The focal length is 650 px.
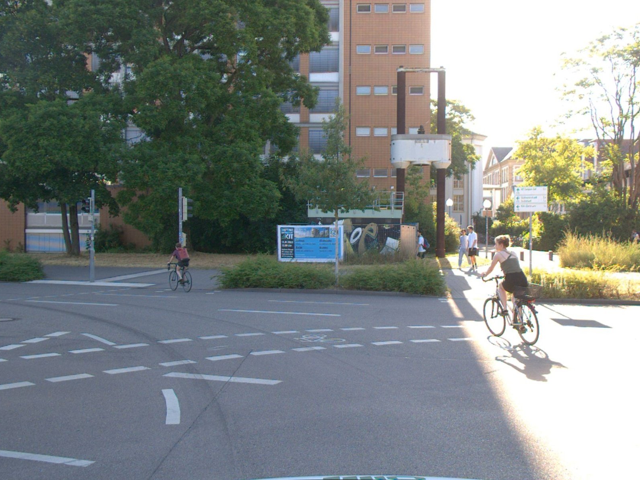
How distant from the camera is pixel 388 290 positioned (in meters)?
21.4

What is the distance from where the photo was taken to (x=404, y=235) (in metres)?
32.7

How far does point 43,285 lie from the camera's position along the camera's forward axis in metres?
25.1

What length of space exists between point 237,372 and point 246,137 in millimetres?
27532

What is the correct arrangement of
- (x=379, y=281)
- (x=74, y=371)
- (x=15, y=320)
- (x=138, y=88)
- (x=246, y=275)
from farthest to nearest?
(x=138, y=88)
(x=246, y=275)
(x=379, y=281)
(x=15, y=320)
(x=74, y=371)

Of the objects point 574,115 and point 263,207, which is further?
point 574,115

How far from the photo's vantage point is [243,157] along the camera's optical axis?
33608 mm

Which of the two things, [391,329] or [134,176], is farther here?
[134,176]

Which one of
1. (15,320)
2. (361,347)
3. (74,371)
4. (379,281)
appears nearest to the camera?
(74,371)

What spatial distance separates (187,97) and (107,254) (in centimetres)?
1426

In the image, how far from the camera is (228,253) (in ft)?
138

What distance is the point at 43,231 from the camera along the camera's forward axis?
4908 centimetres

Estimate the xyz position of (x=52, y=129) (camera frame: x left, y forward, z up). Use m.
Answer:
(12.30, 30.07, 4.85)

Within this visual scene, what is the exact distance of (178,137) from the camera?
33849mm

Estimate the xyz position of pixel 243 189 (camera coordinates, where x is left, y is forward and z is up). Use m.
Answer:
(4.03, 33.93, 2.51)

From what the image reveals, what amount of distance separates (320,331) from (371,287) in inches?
387

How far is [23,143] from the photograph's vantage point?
98.8 feet

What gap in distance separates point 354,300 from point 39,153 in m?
18.5

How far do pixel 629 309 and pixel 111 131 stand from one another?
24.5 metres

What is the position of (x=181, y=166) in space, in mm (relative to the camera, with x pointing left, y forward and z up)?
(6985, 32815, 3546)

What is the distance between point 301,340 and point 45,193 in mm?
30350

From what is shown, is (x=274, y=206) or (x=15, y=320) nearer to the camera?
(x=15, y=320)

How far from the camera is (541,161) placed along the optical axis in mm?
54578
